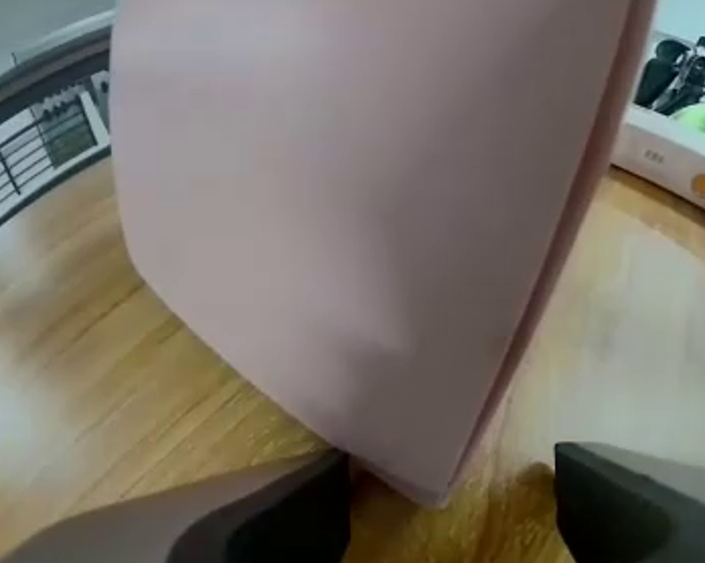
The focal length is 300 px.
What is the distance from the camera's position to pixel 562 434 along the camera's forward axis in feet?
0.307

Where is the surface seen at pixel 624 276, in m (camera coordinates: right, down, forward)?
(0.169, -0.006, 0.143)

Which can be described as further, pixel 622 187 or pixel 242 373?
pixel 622 187

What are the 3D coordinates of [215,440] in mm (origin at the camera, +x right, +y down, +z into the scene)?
(-59, 63, 120)

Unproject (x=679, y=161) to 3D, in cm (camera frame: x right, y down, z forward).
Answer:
(32.3, -13.8, 18.9)

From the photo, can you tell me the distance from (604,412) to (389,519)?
98 millimetres

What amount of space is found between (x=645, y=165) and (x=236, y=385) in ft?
1.358

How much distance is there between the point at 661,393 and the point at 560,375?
5.5cm

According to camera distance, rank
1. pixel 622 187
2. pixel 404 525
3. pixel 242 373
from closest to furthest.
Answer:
pixel 404 525 → pixel 242 373 → pixel 622 187

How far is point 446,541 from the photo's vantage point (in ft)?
0.255

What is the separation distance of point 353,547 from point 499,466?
0.210ft

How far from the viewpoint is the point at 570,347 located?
118mm

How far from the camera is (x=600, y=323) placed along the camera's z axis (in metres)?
0.124

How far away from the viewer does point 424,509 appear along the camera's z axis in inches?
3.44

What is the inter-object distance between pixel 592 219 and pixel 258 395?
0.254 m

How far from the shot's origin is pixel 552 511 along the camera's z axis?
7.7 cm

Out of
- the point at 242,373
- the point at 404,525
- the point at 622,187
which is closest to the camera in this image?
the point at 404,525

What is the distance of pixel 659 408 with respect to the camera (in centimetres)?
8.5

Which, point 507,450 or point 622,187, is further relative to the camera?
point 622,187

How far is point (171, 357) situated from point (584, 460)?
17.1 cm

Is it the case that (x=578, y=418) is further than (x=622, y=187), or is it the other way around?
(x=622, y=187)

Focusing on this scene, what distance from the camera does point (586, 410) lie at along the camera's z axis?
96mm

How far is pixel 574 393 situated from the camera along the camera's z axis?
0.335 ft
